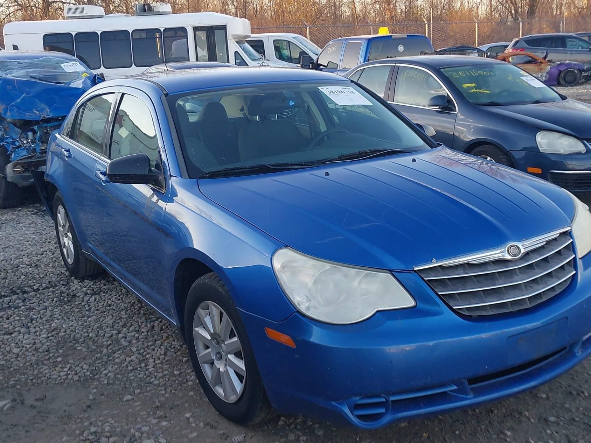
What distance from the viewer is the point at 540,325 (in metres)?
2.80

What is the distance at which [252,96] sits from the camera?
419 cm

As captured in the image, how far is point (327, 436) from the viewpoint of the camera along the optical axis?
322 cm

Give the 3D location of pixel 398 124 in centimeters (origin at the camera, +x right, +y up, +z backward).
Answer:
(68, 64, -451)

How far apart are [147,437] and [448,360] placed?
1531 mm

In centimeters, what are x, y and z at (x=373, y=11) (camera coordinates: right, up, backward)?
(449, 1203, -3987)

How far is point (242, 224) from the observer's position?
3133mm

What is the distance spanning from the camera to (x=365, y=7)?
131 feet

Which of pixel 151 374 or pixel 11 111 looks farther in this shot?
pixel 11 111

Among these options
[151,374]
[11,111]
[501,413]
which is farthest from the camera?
[11,111]

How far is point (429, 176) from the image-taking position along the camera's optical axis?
142 inches

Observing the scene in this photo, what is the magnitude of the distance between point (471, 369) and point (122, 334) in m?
2.60

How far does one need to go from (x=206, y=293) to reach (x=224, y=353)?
0.30 metres

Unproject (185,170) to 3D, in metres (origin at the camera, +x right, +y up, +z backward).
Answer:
(-0.58, 0.26, -3.69)

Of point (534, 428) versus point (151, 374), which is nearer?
point (534, 428)

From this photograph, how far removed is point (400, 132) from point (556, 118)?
349 centimetres

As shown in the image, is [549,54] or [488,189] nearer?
[488,189]

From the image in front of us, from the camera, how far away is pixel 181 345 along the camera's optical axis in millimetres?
4293

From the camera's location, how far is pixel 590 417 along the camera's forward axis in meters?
3.16

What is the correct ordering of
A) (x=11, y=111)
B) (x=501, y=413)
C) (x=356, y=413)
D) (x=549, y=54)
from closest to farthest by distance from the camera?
1. (x=356, y=413)
2. (x=501, y=413)
3. (x=11, y=111)
4. (x=549, y=54)

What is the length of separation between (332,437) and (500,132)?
474cm

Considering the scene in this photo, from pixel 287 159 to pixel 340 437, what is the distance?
153 cm

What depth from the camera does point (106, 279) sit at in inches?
223
